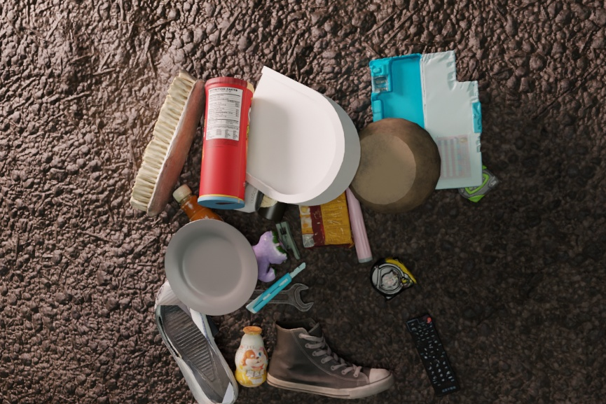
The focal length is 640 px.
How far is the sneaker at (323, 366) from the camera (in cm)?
116.8
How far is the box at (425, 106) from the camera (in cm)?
107.3
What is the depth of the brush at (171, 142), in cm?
116.6
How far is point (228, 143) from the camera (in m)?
1.069
